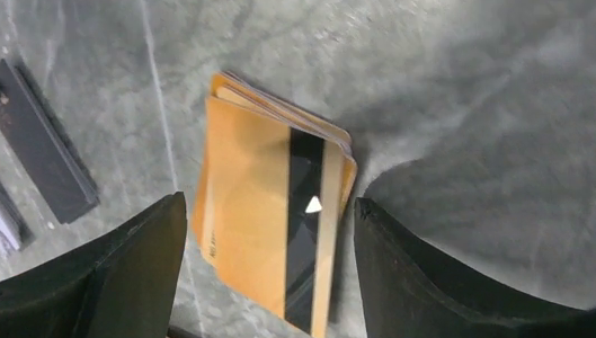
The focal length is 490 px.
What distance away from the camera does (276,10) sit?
0.140m

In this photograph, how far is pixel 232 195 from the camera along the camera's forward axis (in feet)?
0.589

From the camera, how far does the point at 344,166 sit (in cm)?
14.5

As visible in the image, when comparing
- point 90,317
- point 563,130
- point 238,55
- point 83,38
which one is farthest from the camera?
point 83,38

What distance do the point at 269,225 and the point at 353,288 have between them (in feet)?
0.119

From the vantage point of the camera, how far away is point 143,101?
0.198 metres

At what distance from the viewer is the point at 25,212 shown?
0.342 meters

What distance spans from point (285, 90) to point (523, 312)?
4.02 inches

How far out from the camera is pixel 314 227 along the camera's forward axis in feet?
0.527

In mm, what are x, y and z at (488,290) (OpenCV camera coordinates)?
(30, 19, 80)

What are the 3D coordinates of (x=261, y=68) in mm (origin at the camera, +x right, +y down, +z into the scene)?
(-12, -32, 153)

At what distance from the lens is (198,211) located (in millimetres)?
202

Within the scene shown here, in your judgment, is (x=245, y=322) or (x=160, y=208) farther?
(x=245, y=322)

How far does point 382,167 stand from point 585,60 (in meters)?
0.059

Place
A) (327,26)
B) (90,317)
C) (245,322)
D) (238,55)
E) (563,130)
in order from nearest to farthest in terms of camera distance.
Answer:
(90,317) → (563,130) → (327,26) → (238,55) → (245,322)

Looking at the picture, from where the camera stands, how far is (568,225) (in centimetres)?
11.8

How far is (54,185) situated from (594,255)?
26.0 centimetres

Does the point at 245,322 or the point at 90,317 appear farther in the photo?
the point at 245,322

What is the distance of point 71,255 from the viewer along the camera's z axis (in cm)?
9.7

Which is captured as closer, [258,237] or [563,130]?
[563,130]

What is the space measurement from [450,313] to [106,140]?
203mm

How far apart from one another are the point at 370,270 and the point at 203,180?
0.091 meters

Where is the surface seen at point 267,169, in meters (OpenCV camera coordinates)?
(-0.010, 0.000, 0.163)
